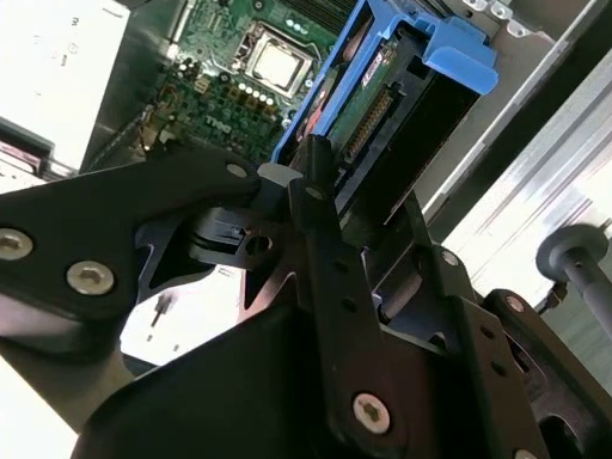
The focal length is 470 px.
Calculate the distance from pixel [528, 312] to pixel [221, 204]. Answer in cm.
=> Around 7.9 cm.
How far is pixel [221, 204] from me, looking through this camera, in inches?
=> Around 4.0 in.
